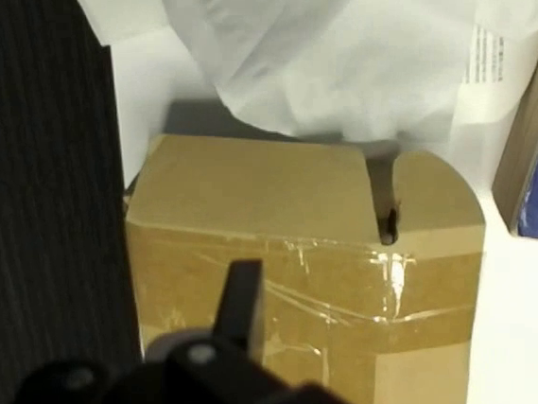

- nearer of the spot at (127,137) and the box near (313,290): box near (313,290)
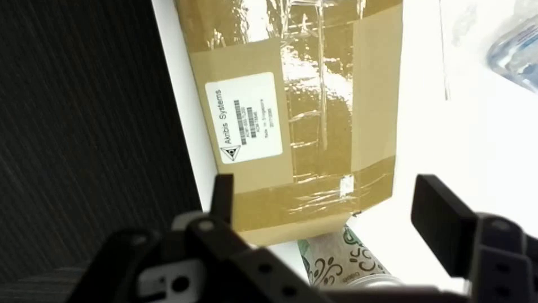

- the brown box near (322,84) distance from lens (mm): 319
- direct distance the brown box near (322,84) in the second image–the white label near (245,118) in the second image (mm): 66
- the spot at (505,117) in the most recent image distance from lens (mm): 476
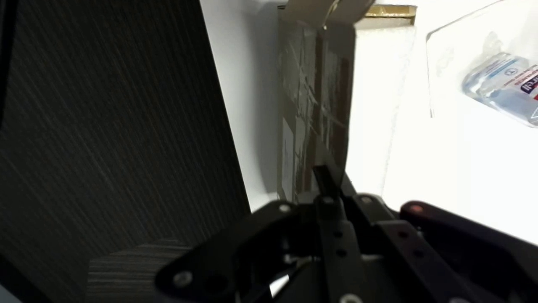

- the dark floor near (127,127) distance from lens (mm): 1192
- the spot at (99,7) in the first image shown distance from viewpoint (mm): 299
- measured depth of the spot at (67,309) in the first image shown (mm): 1450
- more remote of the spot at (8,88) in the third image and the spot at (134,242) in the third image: spot at (134,242) in the third image
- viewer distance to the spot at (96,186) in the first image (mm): 1309
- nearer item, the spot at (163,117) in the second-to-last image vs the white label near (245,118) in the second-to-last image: white label near (245,118) in the second-to-last image
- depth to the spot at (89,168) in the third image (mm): 1260
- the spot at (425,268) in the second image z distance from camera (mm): 631
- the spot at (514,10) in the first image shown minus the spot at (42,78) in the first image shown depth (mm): -954
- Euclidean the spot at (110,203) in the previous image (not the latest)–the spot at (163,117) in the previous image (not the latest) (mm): 385
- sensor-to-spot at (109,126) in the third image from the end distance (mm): 1250
